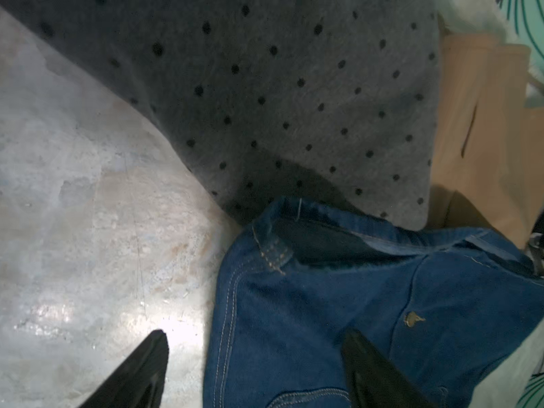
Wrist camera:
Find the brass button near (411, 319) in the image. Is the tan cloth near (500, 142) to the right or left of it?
right
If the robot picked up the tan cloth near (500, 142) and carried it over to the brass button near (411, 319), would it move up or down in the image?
down
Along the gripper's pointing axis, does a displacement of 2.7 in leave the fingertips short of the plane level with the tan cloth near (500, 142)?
Yep
